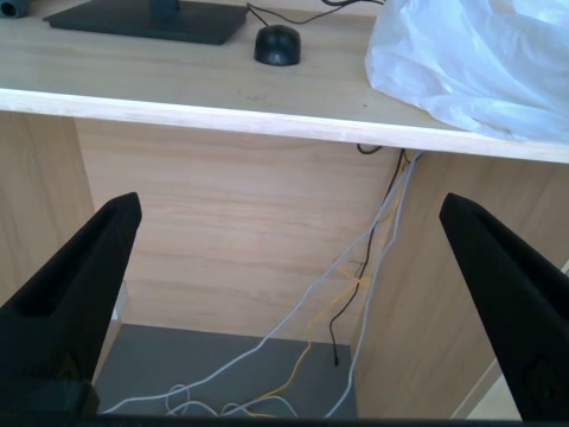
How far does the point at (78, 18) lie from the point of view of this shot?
18.4 in

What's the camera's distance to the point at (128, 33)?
18.2 in

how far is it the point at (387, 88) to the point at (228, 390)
36.5 in

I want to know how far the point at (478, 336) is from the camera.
22.1 in

